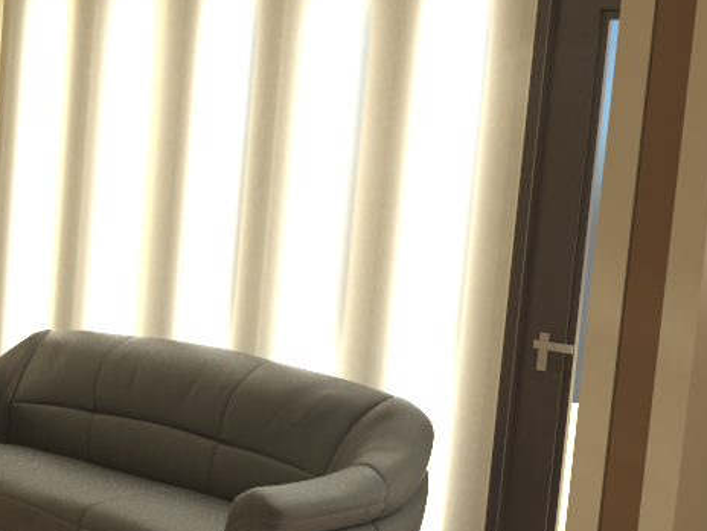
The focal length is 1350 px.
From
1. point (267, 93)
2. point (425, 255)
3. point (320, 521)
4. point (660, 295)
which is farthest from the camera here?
point (267, 93)

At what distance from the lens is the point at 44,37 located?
622cm

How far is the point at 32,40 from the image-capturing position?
20.6ft

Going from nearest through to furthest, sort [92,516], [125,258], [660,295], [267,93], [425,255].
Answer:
[660,295] < [92,516] < [425,255] < [267,93] < [125,258]

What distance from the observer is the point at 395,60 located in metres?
4.99

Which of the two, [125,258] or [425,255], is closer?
[425,255]

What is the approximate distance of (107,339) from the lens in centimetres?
550

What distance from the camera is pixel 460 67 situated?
4806mm

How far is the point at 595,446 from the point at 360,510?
10.0ft

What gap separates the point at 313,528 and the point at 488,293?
1.12m

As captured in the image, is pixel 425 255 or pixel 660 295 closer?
pixel 660 295

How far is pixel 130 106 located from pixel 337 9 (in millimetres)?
1167

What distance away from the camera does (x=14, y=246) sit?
633cm

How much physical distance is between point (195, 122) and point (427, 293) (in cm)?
136

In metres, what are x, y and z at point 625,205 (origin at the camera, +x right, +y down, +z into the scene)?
(0.25, -0.06, 1.23)

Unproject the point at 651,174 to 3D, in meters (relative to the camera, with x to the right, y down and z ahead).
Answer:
(0.27, -0.08, 1.22)

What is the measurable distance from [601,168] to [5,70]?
3.12 meters

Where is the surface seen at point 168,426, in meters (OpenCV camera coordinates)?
(-0.69, 0.60, 5.08)

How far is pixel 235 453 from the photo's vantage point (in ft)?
15.9

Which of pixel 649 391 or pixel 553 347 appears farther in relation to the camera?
pixel 553 347

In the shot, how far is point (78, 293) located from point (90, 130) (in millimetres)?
716

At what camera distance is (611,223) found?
1.24m

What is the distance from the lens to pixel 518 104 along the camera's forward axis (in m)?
4.65
